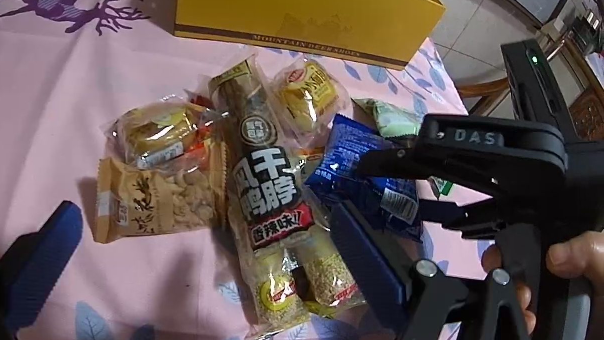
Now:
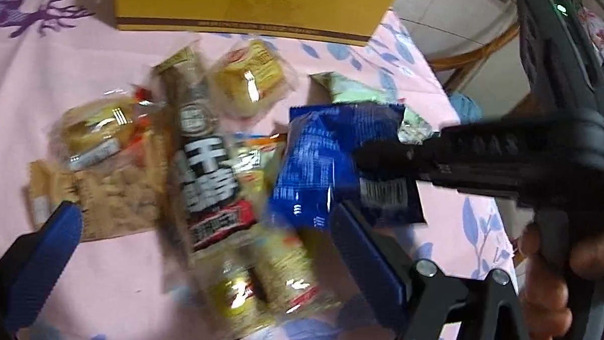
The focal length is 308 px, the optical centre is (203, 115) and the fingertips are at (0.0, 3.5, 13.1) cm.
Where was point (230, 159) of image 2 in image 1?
[290, 168]
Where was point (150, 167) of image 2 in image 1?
[212, 171]
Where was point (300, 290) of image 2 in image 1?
[342, 286]
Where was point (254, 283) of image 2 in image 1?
[298, 281]
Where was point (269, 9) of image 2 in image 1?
[319, 29]
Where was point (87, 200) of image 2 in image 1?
[154, 198]
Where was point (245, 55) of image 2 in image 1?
[302, 76]
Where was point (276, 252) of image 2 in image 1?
[323, 252]
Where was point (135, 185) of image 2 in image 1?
[196, 186]
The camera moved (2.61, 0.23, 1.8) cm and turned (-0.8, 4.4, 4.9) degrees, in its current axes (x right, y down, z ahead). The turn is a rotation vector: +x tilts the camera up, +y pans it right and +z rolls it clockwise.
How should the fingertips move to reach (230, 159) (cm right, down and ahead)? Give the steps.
In image 1: (290, 168)
Lens distortion: too large to triangulate
Depth: about 16.7 cm
Right of the camera = (x - centre x) * depth / focal length = (230 - 203) * 16.7 / 308 = 1.5 cm
Down from the camera = (y - centre y) * depth / focal length = (159 - 115) * 16.7 / 308 = 2.4 cm
From the fingertips = (right, down, depth) - fingertips = (1.5, 2.4, 16.7) - (0.0, 3.5, 13.1) = (1.5, -1.1, 3.6) cm
If I closed now, would that point be between the fingertips? no
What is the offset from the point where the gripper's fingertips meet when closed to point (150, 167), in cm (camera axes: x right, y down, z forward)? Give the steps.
In image 1: (212, 171)
Lens distortion: small
Without the rotation = (212, 171) rotated by (0.8, -4.4, -4.9) degrees = (193, 167)
Disparity in x = 193 - 150 = 43 px
Pixels from centre = 193 - 203 = -10 px
Depth = (focal length * move right - pixels from centre * move ahead) / disparity = (308 * 2.61 - (-10) * 1.8) / 43 = (803.88 - (-18)) / 43 = 821.88 / 43 = 19.1 cm
Right of the camera = (x - centre x) * depth / focal length = (150 - 203) * 19.1 / 308 = -3.3 cm
Down from the camera = (y - centre y) * depth / focal length = (167 - 115) * 19.1 / 308 = 3.2 cm
From the fingertips = (right, down, depth) - fingertips = (-3.3, 3.2, 19.1) - (0.0, 3.5, 13.1) = (-3.3, -0.3, 6.0) cm
If I closed now, would that point be between the fingertips? no
